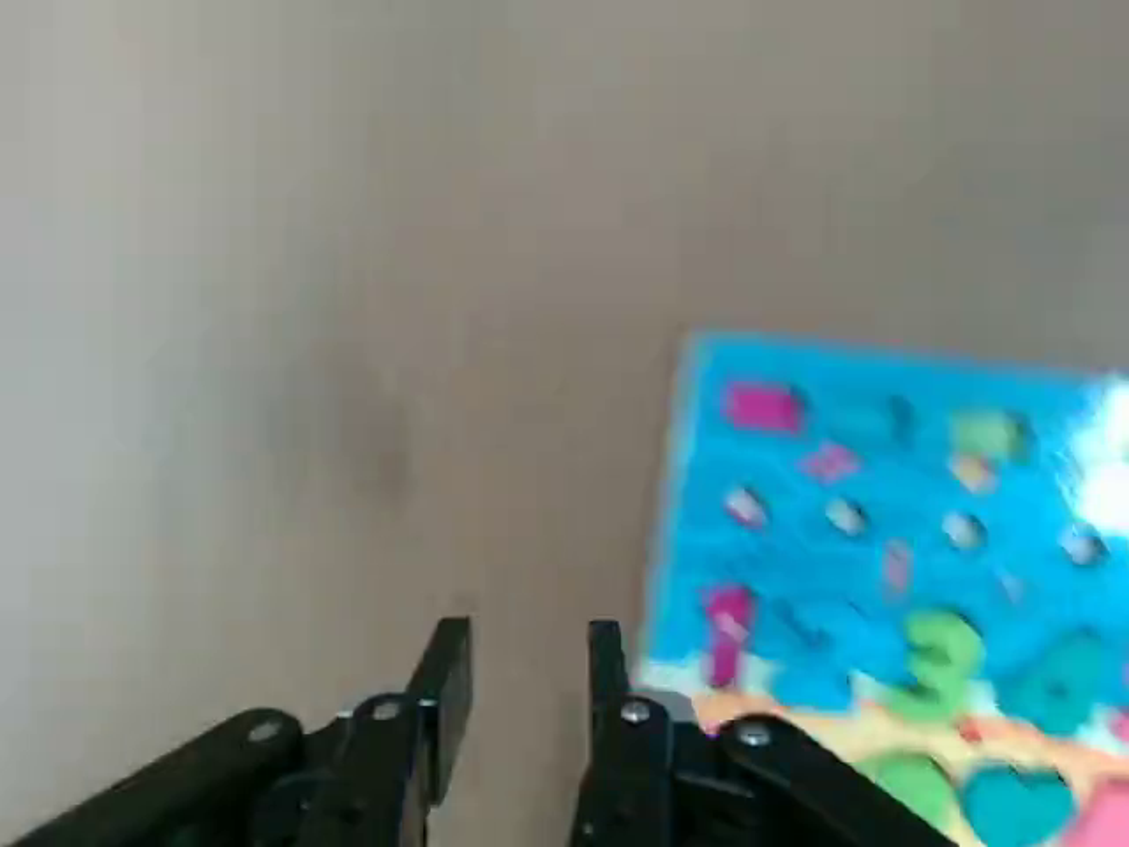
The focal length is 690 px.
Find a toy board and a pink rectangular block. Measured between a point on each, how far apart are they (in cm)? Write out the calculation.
Toy board: at (891, 572), depth ≈ 23.1 cm
Pink rectangular block: at (770, 406), depth ≈ 22.1 cm
Difference across the image ≈ 7.1 cm
Depth difference = 23.1 − 22.1 = 1.0 cm
Straight-line distance = √(difference across the image² + depth difference²) = √(7.1² + 1.0²) = 7.2 cm
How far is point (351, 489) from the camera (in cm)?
23.1
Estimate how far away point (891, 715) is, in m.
0.240
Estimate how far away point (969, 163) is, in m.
0.203
